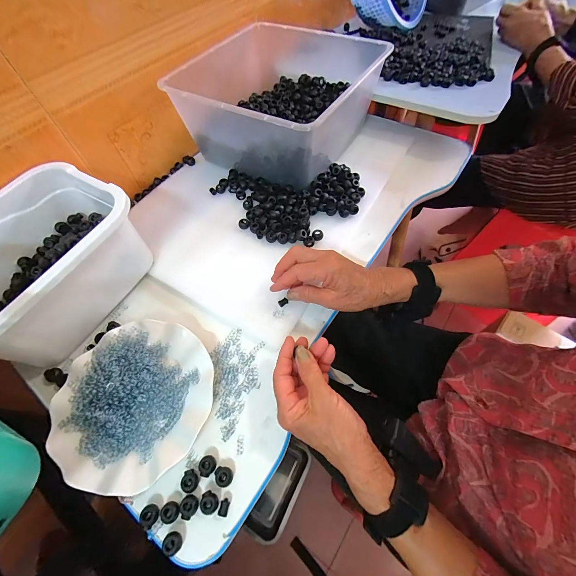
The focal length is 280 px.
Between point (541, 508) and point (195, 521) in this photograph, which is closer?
point (541, 508)

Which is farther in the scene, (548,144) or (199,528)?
(548,144)

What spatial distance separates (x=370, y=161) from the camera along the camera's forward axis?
0.606m

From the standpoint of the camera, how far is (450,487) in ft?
1.080

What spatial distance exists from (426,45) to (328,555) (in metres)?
1.316

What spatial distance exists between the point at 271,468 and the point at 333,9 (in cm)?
113.3

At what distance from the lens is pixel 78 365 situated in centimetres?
35.3

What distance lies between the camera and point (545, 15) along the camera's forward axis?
0.624 metres

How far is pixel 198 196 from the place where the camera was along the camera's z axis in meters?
0.528

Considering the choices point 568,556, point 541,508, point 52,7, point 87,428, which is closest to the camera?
point 568,556

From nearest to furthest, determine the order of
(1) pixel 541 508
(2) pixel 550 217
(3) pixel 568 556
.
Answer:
(3) pixel 568 556 < (1) pixel 541 508 < (2) pixel 550 217

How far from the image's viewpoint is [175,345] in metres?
0.365

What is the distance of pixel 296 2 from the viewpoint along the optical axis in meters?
0.762

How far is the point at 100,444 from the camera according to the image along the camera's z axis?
0.307 meters

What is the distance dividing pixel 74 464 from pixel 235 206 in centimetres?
41.2

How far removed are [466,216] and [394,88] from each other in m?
0.677

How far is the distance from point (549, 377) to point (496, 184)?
23.55 inches

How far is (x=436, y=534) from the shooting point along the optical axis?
250mm

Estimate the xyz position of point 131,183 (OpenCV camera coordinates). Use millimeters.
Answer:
(-294, -198, 532)

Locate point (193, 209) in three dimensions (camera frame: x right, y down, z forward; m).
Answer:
(-0.171, -0.143, 0.513)

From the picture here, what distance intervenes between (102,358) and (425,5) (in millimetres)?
1125

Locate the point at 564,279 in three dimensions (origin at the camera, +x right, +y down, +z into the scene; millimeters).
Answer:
(303, -9, 310)

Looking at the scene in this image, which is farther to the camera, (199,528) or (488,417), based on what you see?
(488,417)
